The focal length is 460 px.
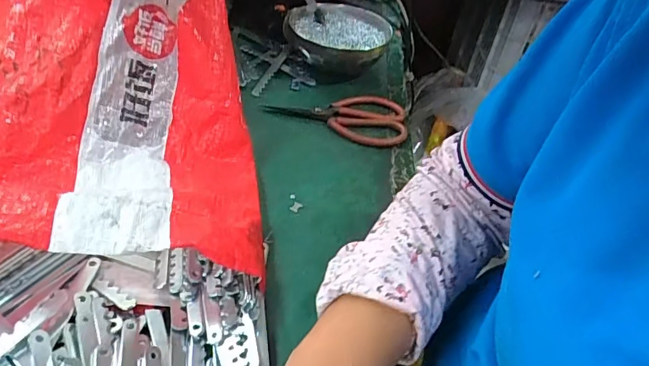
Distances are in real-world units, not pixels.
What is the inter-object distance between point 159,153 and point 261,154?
4.58 inches

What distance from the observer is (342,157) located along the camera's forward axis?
1.792 feet

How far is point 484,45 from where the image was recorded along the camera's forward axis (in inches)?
44.00

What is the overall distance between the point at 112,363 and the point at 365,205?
0.283 m

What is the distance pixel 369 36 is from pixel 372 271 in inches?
17.36

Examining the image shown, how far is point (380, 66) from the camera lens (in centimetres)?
69.2

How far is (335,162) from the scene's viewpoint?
541 millimetres

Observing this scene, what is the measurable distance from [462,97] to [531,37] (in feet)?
0.608

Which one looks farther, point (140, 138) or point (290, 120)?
point (290, 120)

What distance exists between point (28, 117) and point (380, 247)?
0.994 ft

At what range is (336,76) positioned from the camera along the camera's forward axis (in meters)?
0.657

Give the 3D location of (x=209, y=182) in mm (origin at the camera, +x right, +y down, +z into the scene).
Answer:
(-112, -1, 453)

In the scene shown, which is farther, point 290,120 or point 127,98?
point 290,120

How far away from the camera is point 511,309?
0.814 ft

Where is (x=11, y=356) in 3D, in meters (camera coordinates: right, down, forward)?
(-0.211, 0.117, 0.313)

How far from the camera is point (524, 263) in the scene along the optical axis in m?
0.251

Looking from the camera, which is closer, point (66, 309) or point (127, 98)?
point (66, 309)

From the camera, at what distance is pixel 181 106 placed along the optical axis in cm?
47.2

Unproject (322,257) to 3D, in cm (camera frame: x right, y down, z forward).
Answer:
(-0.2, 7.2, 45.0)

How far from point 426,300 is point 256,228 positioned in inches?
6.88

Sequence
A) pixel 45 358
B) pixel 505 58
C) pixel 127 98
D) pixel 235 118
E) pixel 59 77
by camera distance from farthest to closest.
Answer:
pixel 505 58 → pixel 235 118 → pixel 127 98 → pixel 59 77 → pixel 45 358

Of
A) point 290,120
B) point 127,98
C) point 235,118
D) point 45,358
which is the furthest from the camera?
point 290,120

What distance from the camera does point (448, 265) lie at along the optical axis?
34.1 cm
